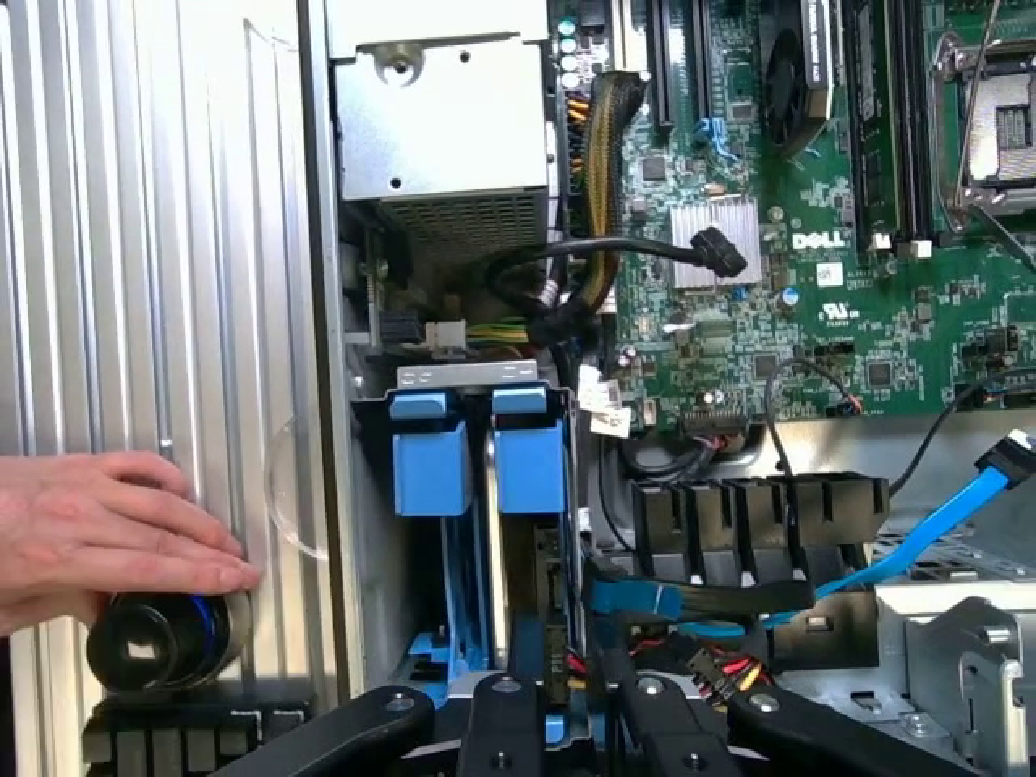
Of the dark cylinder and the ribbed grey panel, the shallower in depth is the dark cylinder.
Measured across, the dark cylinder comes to 4.8 cm.
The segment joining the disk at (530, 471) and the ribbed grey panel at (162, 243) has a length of 29.4 cm.
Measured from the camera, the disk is 19.9 cm away.
